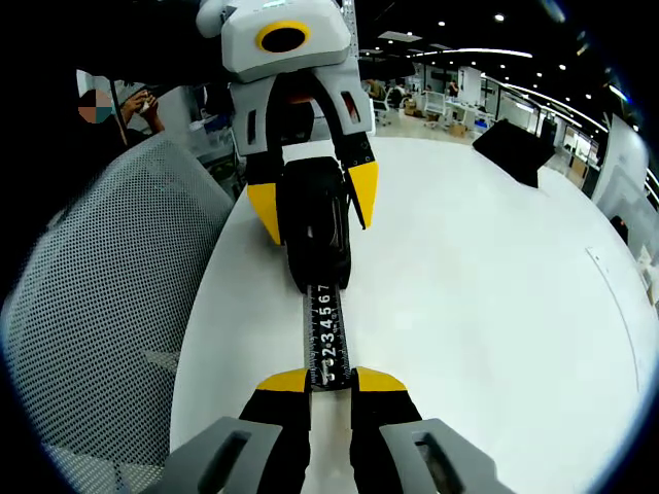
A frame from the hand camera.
Camera-to-pixel (462, 319) range in cm?
=> Approximately 14.0 centimeters.
How far off is pixel (247, 205) from whoever took this picture in cm?
=> 27.6 centimeters from the camera.
Estimate how far from the lens pixel (315, 343) is. (in cm)
=> About 12.6 centimeters.
How much deeper does pixel (176, 187) sit in the image than pixel (323, 305) in cm?
=> About 6.2 centimeters.
What is the true 3D distance from pixel (247, 205) to pixel (462, 319) in cm?
=> It comes to 28.1 centimeters.
Looking at this photo, what's the depth of pixel (370, 108) in cm?
=> Looks like 11.8 centimeters.
How far away from the viewer does pixel (419, 344) sit in cm?
=> 13.2 centimeters or so.
